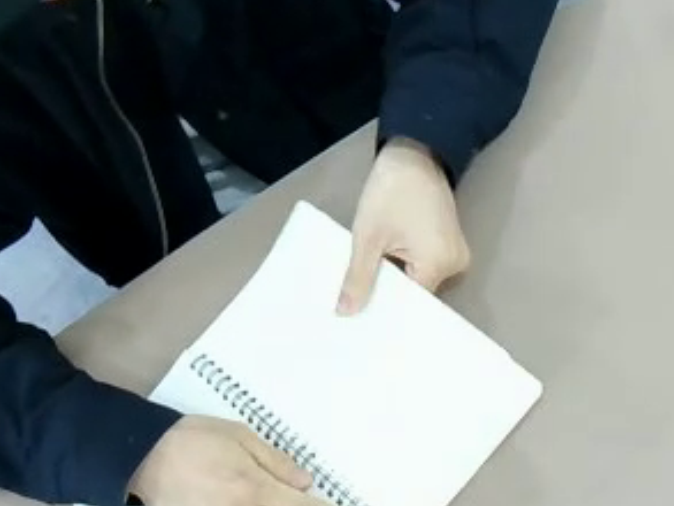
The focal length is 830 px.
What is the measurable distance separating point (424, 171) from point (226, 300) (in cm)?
17.2

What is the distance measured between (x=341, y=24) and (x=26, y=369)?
36.4 cm

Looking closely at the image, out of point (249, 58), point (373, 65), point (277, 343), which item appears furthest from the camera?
point (373, 65)

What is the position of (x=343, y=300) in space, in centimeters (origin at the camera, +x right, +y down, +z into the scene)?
(0.4, 3.0, 53.9)

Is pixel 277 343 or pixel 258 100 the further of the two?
pixel 258 100

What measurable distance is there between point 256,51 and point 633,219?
1.040ft

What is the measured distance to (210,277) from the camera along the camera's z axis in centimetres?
61.1

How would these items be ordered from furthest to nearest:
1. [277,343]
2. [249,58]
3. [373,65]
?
[373,65], [249,58], [277,343]

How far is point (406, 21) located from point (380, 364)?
245mm

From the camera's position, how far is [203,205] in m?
0.758

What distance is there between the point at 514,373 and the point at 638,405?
0.283 feet

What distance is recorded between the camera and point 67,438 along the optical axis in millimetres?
527

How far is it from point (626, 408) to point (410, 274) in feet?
0.553

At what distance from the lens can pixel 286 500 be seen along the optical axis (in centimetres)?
51.4

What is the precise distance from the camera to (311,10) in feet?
2.095

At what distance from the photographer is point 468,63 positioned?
21.99 inches

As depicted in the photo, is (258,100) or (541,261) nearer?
(541,261)

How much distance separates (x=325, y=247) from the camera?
1.959 ft

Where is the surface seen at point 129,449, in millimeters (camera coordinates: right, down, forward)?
(-136, 125, 522)

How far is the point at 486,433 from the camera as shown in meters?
0.532

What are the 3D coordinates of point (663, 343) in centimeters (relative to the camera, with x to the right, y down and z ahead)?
(21.9, 5.8, 52.9)

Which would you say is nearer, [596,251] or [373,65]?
[596,251]

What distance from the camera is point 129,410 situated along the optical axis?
534mm
